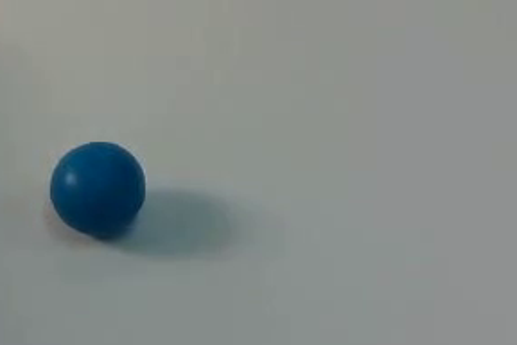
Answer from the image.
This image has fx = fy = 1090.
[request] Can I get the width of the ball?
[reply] To fit around the ball, the fingers should spread 43 millimetres.
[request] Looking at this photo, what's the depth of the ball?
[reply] The ball has a depth from the camera of 490 millimetres.
